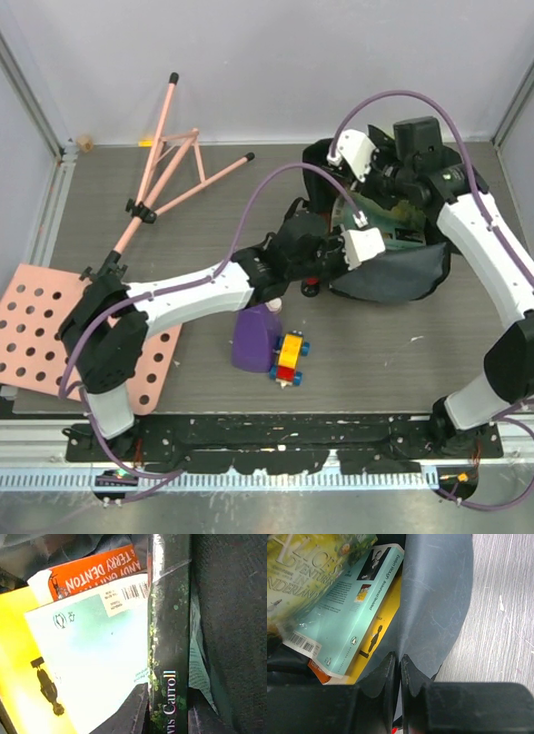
Is the hardback book @ column 169, row 583 in front of the orange-covered book @ column 91, row 572, as seen from the camera? (yes/no)
yes

quick q: point column 166, row 718 farther from cam than the pale teal paperback @ column 91, row 646? (yes/no)
no

Need depth of the yellow paperback @ column 1, row 655 from the camera. (in inches) Digits only.
10.7

How far does point column 98, row 639 lie from the point of view of this shot (inches)? Digits only.
10.3

If I'm looking through this camera, how far away is point column 2, row 561 (inches)? Digits only.
9.6

Report the depth value at point column 47, row 698. (in inches) Digits only.
11.4

